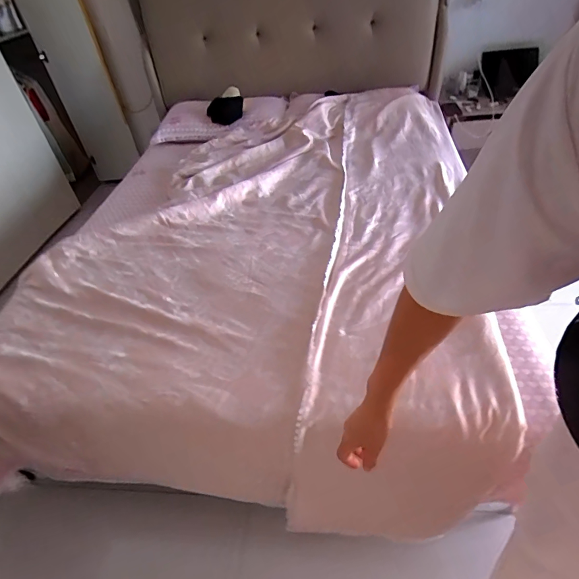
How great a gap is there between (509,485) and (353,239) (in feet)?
2.363

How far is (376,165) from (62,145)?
1409 millimetres

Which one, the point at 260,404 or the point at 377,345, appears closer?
the point at 260,404

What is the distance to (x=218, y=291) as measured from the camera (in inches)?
41.63

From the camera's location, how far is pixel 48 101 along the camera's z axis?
1.504 m

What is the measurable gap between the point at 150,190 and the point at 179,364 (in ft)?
2.554

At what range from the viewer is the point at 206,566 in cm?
142.5

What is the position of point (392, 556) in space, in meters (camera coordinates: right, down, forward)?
(0.295, 0.768, 1.109)

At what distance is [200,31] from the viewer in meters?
1.217

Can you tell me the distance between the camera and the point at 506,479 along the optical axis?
81.7 cm

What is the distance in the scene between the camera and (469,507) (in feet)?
2.823

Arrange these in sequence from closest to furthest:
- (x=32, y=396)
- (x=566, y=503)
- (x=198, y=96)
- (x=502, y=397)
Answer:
(x=566, y=503), (x=502, y=397), (x=32, y=396), (x=198, y=96)

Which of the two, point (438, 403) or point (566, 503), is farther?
point (438, 403)

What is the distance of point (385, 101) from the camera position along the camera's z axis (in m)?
1.564

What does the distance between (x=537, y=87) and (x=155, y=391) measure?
2.759 feet

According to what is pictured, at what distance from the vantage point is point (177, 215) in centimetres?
121.6

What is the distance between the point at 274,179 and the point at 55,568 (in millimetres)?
1601

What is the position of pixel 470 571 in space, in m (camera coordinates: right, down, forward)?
(0.475, 0.739, 1.009)

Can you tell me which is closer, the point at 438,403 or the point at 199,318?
the point at 438,403

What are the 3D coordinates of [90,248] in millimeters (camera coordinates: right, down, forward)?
(-607, -125, 1171)

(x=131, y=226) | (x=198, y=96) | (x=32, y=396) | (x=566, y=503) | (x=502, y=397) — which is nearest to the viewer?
(x=566, y=503)

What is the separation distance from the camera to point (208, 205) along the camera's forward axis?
1.236m

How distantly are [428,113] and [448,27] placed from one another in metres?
0.384
